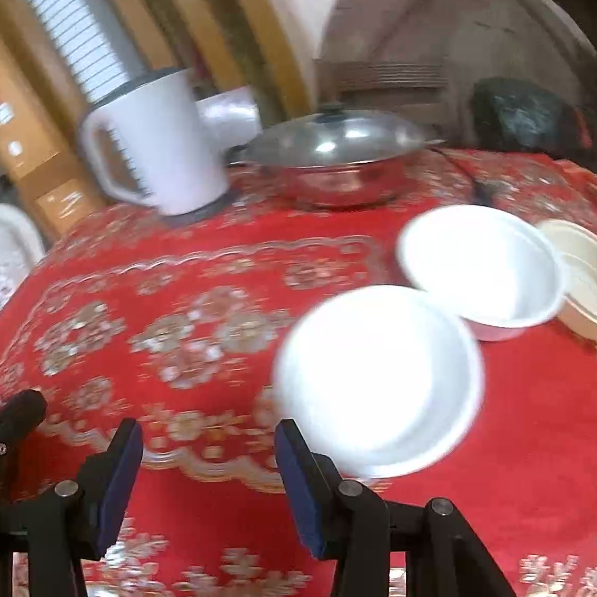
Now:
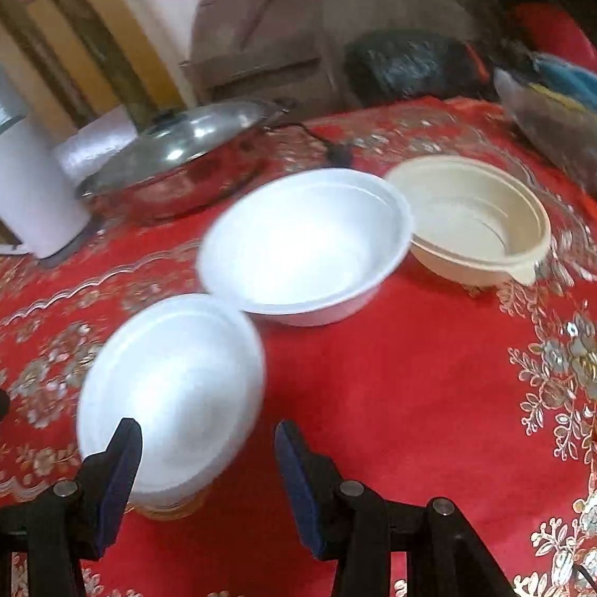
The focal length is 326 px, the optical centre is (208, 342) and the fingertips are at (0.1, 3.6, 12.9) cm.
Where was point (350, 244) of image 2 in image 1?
[504, 279]
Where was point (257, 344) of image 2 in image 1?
[477, 347]
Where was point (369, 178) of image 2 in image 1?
[527, 226]
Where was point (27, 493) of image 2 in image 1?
[156, 458]
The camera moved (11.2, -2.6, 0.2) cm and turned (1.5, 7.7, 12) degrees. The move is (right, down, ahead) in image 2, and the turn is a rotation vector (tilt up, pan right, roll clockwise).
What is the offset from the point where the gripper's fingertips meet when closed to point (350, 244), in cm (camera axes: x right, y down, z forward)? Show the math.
In image 1: (504, 279)
Lens distortion: too large to triangulate
Depth ≈ 23.9 cm
Right of the camera ≈ 11.6 cm
Down from the camera ≈ -8.0 cm
From the fingertips = (right, down, depth) - fingertips = (11.6, -8.0, 23.9) - (0.1, 3.6, 12.9) = (11.5, -11.6, 11.0) cm
Between the fingers? no
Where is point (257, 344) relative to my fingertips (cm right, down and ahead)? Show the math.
In image 1: (477, 347)
Lens distortion: too large to triangulate
Depth ≈ 16.8 cm
Right of the camera = (x - centre x) × depth / focal length = (257 - 208) × 16.8 / 326 = 2.5 cm
Down from the camera = (y - centre y) × depth / focal length = (344 - 342) × 16.8 / 326 = 0.1 cm
From the fingertips = (right, down, depth) - fingertips = (2.5, 0.1, 16.8) - (0.1, 3.6, 12.9) = (2.4, -3.5, 3.9) cm
Between the fingers? no
